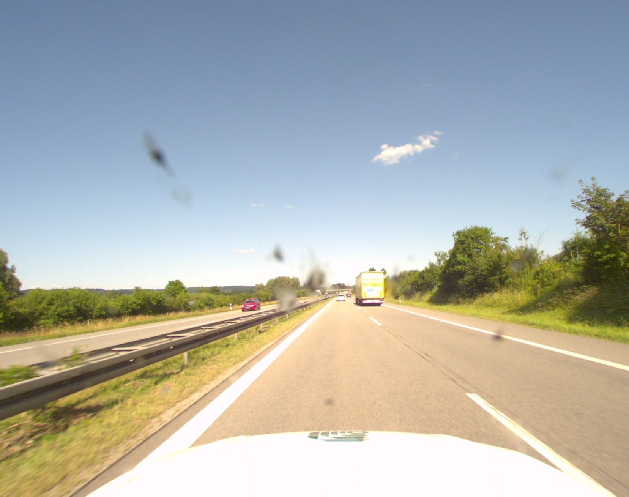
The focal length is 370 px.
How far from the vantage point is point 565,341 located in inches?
399

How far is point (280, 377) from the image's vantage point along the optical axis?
6543mm

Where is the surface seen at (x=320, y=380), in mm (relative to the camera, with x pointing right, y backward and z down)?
(111, -6226, 2286)

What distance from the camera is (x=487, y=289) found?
31221mm

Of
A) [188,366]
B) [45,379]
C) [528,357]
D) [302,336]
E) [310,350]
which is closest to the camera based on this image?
[45,379]

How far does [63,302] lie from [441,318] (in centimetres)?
3333

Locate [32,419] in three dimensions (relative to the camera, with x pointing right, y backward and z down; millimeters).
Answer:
(-3437, -4487, 2077)

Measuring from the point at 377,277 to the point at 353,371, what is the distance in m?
35.0

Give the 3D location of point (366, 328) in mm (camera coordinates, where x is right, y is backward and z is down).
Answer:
(2253, -15424, 3401)

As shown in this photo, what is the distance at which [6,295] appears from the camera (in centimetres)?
2759

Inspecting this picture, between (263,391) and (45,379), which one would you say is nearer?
(45,379)

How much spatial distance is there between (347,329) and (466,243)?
2401cm

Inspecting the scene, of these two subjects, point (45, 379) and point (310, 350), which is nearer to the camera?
point (45, 379)

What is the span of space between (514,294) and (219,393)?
83.6 ft

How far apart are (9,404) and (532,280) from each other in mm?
28014

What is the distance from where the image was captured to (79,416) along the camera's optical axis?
4.54 meters

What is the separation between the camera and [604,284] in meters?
17.4

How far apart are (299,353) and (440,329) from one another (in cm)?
744

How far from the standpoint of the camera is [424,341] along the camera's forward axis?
35.9ft

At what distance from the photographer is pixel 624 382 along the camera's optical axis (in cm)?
553

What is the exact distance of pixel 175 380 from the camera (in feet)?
20.4

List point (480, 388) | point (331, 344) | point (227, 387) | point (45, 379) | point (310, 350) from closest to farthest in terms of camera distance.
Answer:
point (45, 379) < point (480, 388) < point (227, 387) < point (310, 350) < point (331, 344)

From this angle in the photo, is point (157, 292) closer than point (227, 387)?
No
